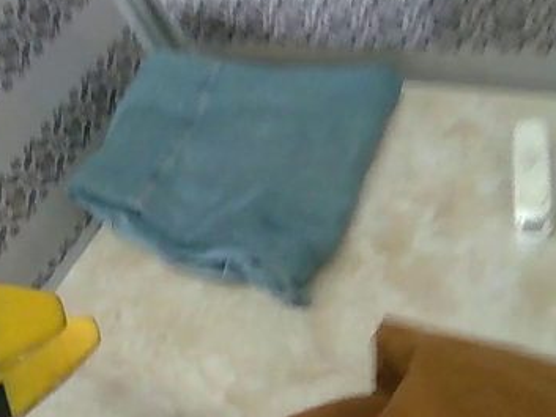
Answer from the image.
Depth of the surface at (552,159) from the viewer? Round it.

It's roughly 0.59 m from the lens.

If I'm looking through this camera, how far away is the surface at (246,81)? Round it.

It's 0.74 m away.

What's the depth to the surface at (112,227)? Round it.

I'd estimate 0.70 m.

Work out whether the surface at (550,21) or the surface at (37,219) is the more distant one.

I think the surface at (37,219).

Estimate the camera's range to the surface at (465,217). Round it.

It's about 0.58 m away.

Between the surface at (465,217) and the surface at (37,219), how far is it? Round it.

They're about 0.51 m apart.

Guess how far the surface at (470,265) is from the lens. Round it.

Its depth is about 0.55 m.

